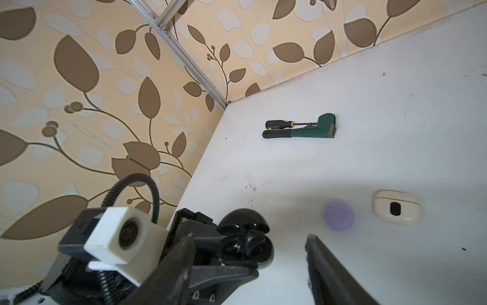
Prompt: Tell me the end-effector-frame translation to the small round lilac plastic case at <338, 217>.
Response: 6.4 in to the right, 6.0 in down, 6.4 in forward

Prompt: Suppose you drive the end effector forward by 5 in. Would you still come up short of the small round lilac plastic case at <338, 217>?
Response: yes

